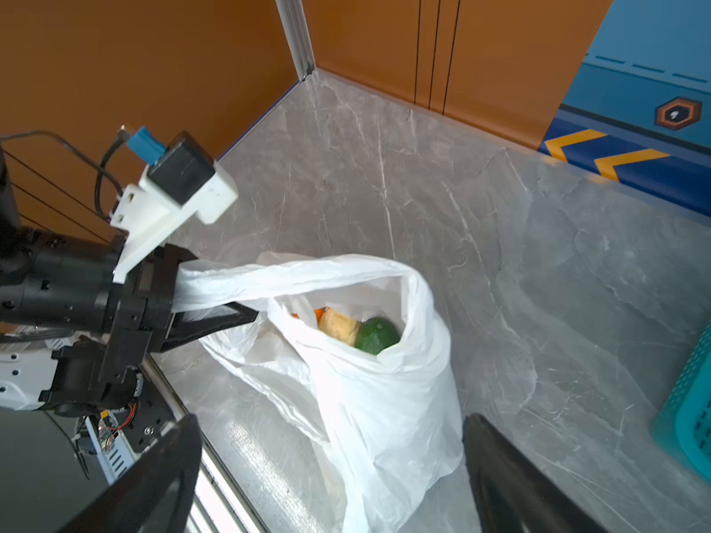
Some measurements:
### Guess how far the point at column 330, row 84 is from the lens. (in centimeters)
~74.5 cm

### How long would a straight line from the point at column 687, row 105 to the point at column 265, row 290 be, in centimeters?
~59.3 cm

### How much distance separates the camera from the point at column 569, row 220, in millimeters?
~517 mm

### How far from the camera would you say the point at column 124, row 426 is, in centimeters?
~46.1 cm

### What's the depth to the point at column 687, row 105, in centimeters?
~43.1 cm

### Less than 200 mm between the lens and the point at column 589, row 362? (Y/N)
N

